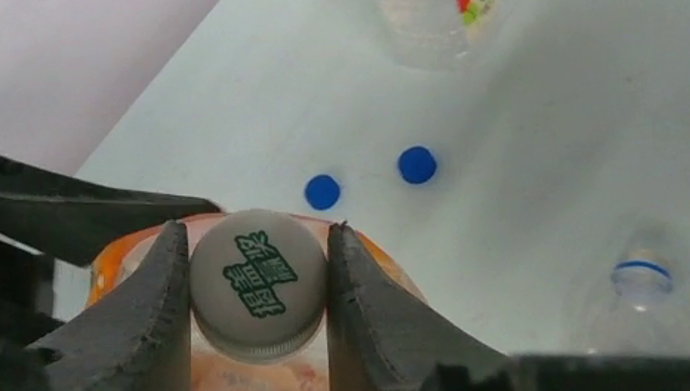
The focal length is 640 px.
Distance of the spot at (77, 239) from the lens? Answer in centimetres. 22.7 centimetres
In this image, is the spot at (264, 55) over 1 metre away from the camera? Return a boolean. false
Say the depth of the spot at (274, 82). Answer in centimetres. 67.7 centimetres
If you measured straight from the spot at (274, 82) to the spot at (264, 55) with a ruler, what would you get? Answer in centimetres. 5.1 centimetres
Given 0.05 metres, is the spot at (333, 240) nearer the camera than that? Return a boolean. false
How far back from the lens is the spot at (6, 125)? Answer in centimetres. 70.3 centimetres
